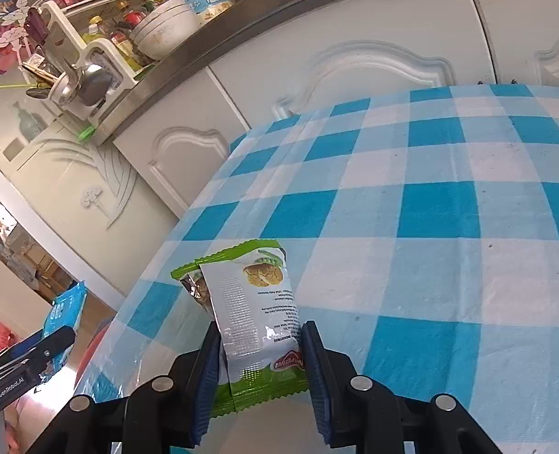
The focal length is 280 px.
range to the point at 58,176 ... 59 cm
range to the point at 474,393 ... 9 cm
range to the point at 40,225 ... 52 cm
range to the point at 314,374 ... 8 cm
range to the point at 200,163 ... 60 cm
